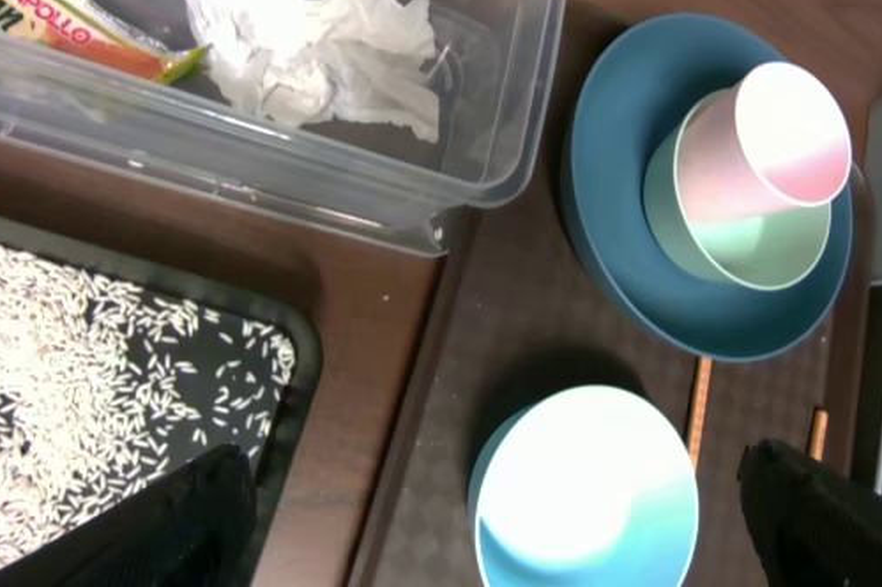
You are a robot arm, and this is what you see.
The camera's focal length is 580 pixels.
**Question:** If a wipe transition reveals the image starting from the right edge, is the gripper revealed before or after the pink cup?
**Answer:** after

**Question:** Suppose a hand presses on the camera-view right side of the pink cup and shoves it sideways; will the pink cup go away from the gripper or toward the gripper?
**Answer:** toward the gripper

